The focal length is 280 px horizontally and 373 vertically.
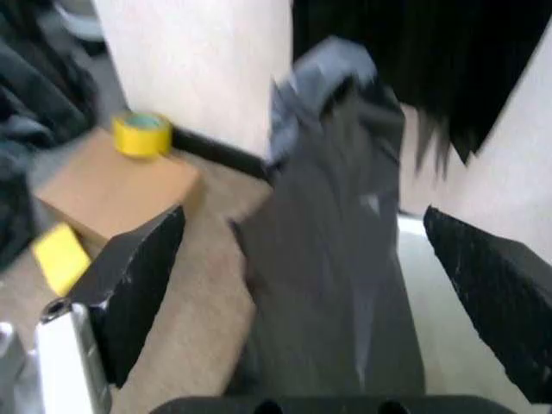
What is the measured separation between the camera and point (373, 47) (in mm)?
357

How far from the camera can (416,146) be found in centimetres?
44.0

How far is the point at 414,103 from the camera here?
1.245 ft

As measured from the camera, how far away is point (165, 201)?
554mm
